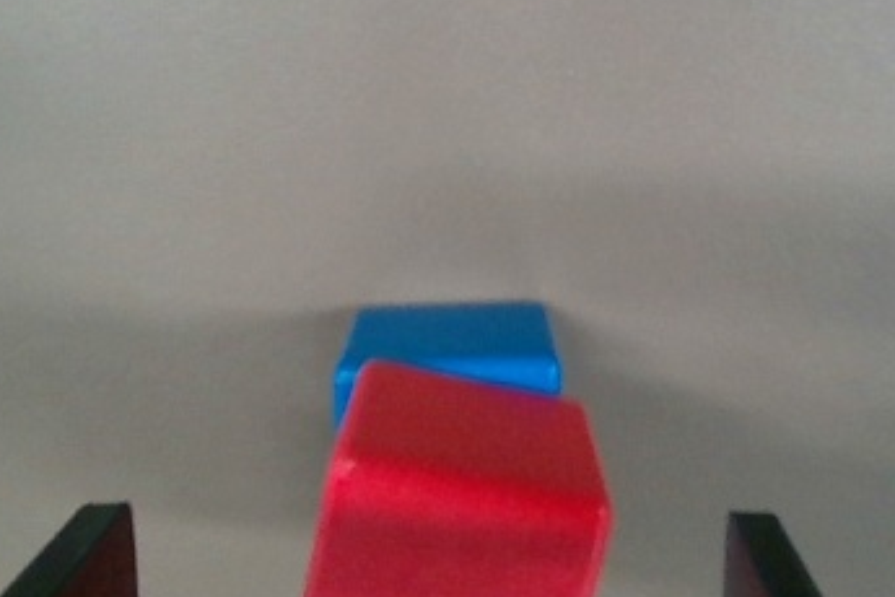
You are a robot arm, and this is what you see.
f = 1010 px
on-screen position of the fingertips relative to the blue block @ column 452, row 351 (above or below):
below
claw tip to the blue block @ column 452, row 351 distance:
6.6 cm
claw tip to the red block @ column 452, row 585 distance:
1.4 cm
